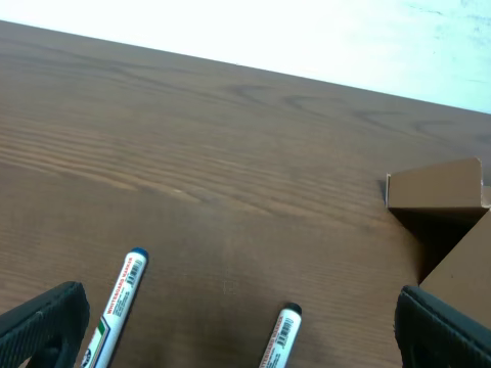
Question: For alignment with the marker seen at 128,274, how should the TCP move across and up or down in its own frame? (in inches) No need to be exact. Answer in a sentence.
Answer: To center the marker seen at 128,274 on the tool axis, the gripper moves 3 inches to the left and 4 inches down.

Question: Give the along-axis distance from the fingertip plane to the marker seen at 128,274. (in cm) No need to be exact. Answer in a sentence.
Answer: The axial distance from the jaws to the marker seen at 128,274 is 11 centimetres.

